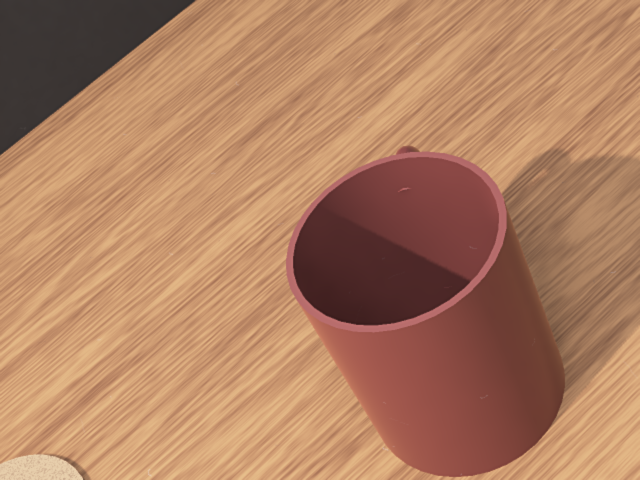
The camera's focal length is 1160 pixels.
depth at the mug located at 453,356 ... 17.3 in
range the surface at 245,366 to the mug located at 453,356 ... 6.8 in
the surface at 245,366 depth ... 23.1 in
Distance (the surface at 541,343, the surface at 405,338) ... 3.1 in
camera range to the surface at 539,130 ... 24.4 in
the surface at 119,91/the surface at 405,338 closer to camera ... the surface at 405,338
the surface at 150,153 to the surface at 539,130 straight line ... 9.8 in
distance camera to the surface at 150,153 ... 28.6 in
